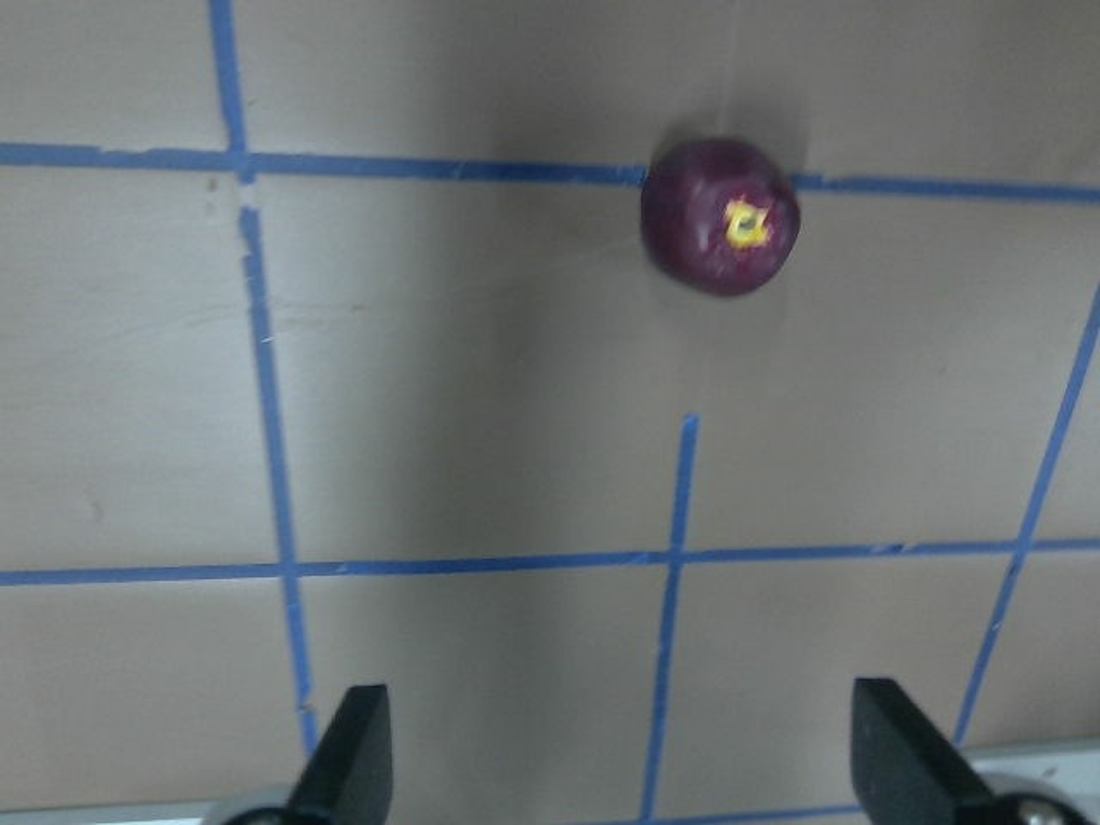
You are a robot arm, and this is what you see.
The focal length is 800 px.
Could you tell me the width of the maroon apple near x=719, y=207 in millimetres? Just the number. 75
